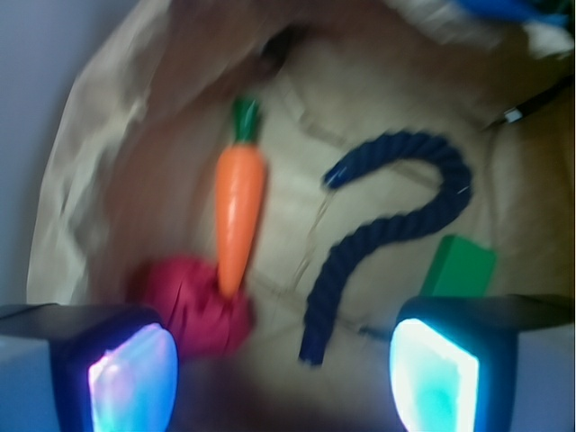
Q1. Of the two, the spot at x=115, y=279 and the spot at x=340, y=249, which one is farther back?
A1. the spot at x=340, y=249

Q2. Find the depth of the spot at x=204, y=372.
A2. about 0.184 m

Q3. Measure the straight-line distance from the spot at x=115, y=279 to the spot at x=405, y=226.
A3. about 0.163 m

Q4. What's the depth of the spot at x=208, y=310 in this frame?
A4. about 0.150 m

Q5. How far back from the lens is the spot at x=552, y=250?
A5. about 0.143 m

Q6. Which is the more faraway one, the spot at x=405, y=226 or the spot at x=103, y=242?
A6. the spot at x=405, y=226

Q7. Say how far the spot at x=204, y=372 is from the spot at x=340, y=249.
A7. about 0.115 m

